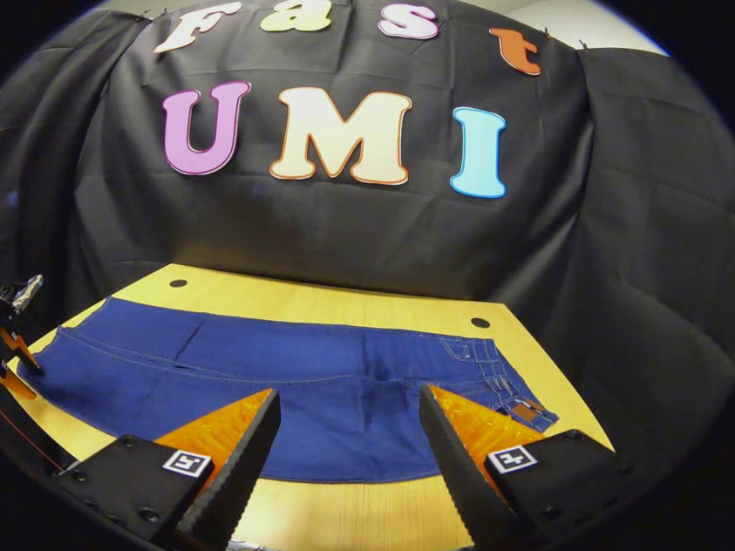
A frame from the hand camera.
Between pixel <236, 130> and pixel <194, 405>, the one that comes first in depth is pixel <194, 405>.
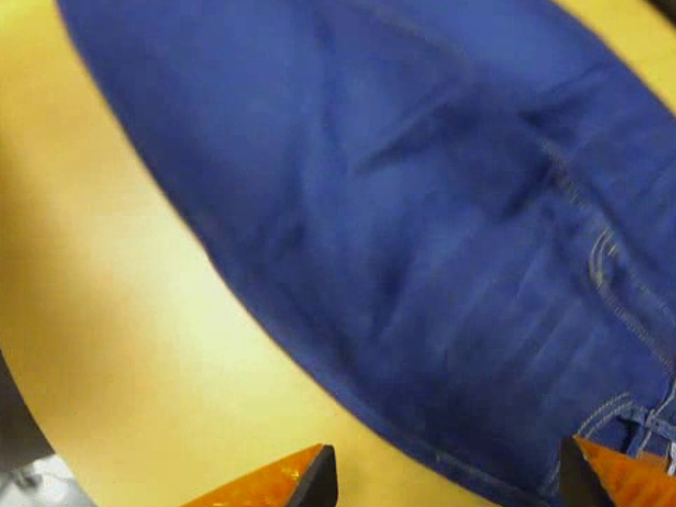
Between pixel <88, 248> and pixel <657, 35>, the one that comes first in depth is pixel <88, 248>.
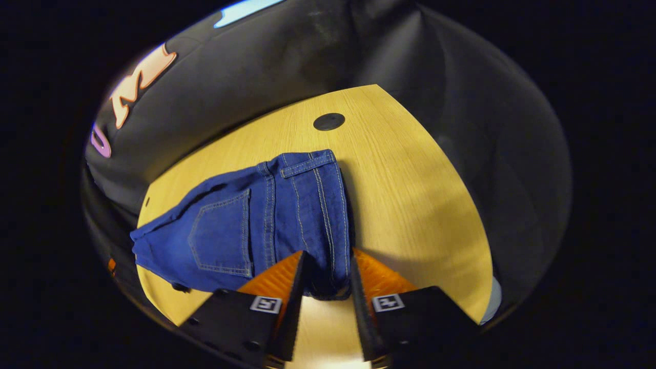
Between pixel <237, 179> and pixel <263, 84>, the one that comes first in depth is pixel <237, 179>.
